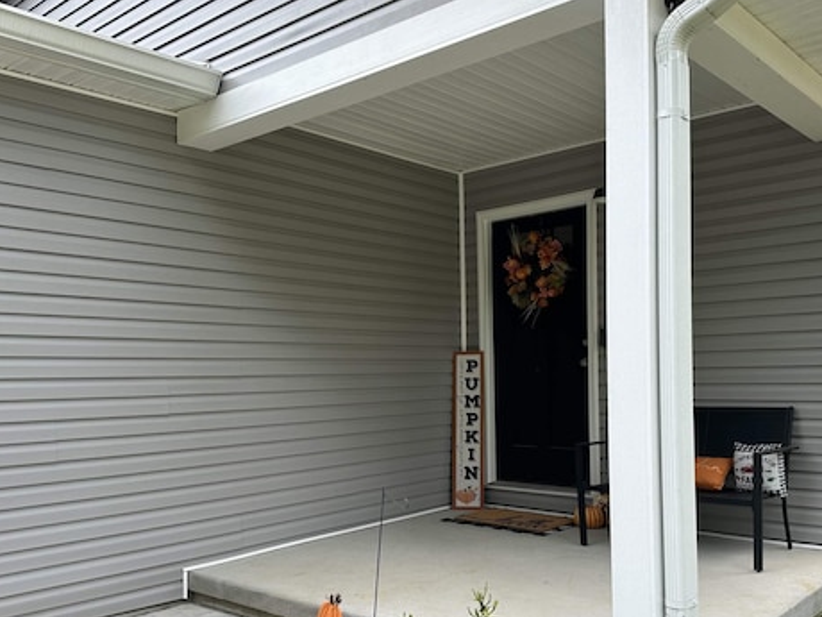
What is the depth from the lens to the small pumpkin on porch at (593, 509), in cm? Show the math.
Edge pixels: (572, 514), (608, 514)
Actual size across the view ≈ 21.3 cm
Apparent size = 608 − 572 = 36 px
Focal length ≈ 760 px
Depth = focal length × actual size ÷ apparent size = 760 × 21.3 ÷ 36 = 449.7 cm
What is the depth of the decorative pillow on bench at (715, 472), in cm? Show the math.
Edge pixels: (694, 471), (731, 471)
Actual size across the view ≈ 19.2 cm
Apparent size = 731 − 694 = 37 px
Depth = focal length × actual size ÷ apparent size = 760 × 19.2 ÷ 37 = 394.4 cm
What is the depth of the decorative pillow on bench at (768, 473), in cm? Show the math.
Edge pixels: (732, 469), (786, 469)
Actual size across the view ≈ 26.8 cm
Apparent size = 786 − 732 = 54 px
Depth = focal length × actual size ÷ apparent size = 760 × 26.8 ÷ 54 = 377.2 cm
